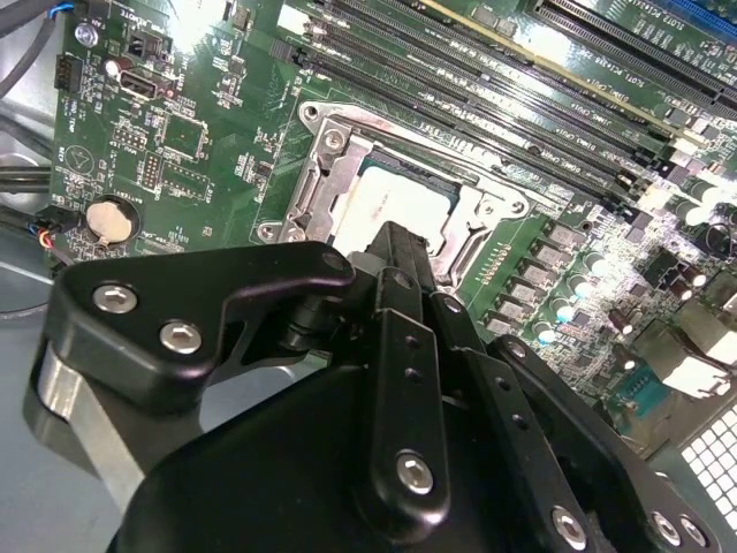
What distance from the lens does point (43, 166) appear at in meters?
0.212

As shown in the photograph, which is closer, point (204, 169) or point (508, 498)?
point (508, 498)

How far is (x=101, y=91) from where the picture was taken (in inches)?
7.13

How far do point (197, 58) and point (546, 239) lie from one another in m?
0.161

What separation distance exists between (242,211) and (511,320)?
0.138 m

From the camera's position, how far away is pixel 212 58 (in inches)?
6.83

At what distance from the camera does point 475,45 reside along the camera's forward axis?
6.54 inches

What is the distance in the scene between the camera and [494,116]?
177mm

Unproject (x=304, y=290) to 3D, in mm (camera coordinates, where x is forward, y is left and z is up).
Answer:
(100, 14, -4)

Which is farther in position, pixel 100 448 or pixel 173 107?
pixel 173 107

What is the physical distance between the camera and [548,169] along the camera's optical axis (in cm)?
18.7

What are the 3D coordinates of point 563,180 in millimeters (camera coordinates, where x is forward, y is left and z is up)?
(188, -81, 39)

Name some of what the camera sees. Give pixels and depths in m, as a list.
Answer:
- cpu (386, 206): 0.191 m

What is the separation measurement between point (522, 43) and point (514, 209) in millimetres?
65

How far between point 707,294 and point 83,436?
244 mm

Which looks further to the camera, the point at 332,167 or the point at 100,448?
the point at 332,167

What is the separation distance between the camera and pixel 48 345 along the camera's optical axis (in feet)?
0.227

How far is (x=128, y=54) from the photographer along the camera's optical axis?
6.54 inches
